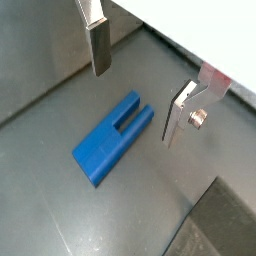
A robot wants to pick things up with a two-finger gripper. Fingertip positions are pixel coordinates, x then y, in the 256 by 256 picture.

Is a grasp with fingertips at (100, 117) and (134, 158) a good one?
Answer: Yes

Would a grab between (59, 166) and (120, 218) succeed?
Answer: No

